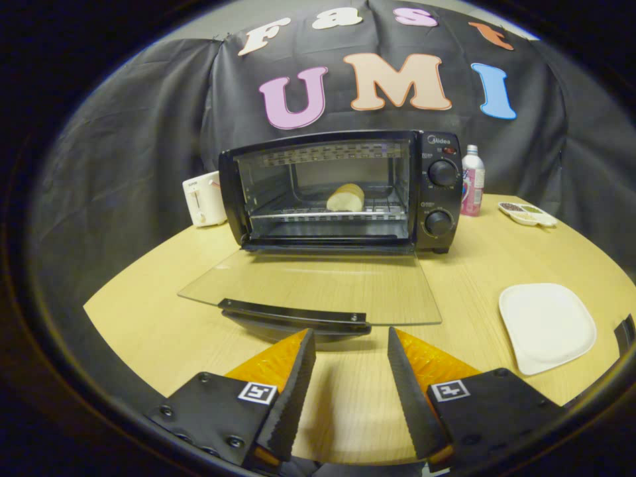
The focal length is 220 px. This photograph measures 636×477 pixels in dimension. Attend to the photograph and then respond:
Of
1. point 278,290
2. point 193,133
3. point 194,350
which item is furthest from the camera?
point 193,133

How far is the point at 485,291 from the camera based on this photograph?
8.21 inches

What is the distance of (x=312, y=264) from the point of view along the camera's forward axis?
0.326m

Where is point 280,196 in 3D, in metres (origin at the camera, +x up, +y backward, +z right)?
(0.097, -0.428, -0.077)

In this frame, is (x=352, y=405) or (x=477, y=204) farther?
(x=477, y=204)

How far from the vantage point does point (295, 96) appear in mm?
636

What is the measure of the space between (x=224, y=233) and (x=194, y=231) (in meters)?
0.142

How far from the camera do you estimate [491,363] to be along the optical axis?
0.117 meters

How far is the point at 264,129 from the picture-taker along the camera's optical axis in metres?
0.740

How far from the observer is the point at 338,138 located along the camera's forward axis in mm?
237

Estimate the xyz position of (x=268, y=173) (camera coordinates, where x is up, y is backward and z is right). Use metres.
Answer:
(0.135, -0.378, -0.094)

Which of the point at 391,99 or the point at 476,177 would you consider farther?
the point at 391,99

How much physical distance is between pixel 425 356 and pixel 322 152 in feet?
0.995

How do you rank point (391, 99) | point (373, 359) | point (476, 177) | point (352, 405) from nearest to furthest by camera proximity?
1. point (352, 405)
2. point (373, 359)
3. point (476, 177)
4. point (391, 99)

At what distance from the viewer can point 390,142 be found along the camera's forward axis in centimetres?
23.6

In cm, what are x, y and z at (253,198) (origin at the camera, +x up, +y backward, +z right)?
(7.6, -34.4, -10.8)

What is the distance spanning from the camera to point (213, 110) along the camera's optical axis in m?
0.734

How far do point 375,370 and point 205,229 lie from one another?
56.0cm

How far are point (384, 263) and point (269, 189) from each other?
252 mm

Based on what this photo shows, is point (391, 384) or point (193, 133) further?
point (193, 133)

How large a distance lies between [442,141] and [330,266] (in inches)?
9.74

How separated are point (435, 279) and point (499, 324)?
0.113 m

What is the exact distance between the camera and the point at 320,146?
25.5cm
